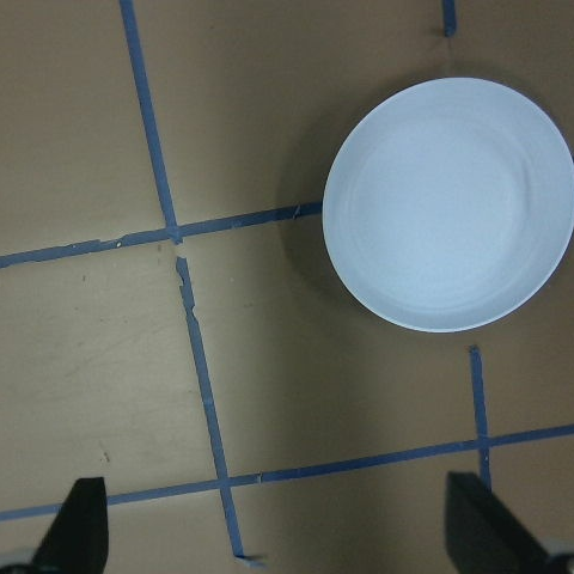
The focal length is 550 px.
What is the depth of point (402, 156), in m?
0.445
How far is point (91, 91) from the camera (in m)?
0.439
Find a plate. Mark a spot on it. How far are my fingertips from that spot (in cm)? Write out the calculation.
Where the fingertips would meet: at (270, 487), depth ≈ 16.0 cm
Plate: at (452, 196), depth ≈ 45.3 cm
Forward = object depth - fingertip depth = 45.3 - 16.0 = 29.3 cm
Right of the fingertips ≈ 17.0 cm
Down from the fingertips ≈ -13.2 cm
Straight-line distance = √(forward² + right² + down²) = √(29.3² + 17.0² + (-13.2)²) = 36.4 cm
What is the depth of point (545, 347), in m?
0.486
